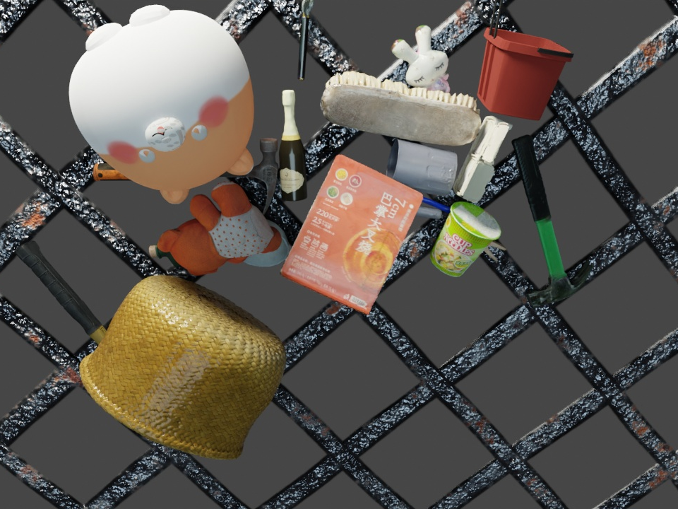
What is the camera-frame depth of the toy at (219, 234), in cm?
105.7
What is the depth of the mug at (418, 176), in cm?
111.2
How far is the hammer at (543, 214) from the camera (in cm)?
117.8
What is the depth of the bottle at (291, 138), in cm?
110.5
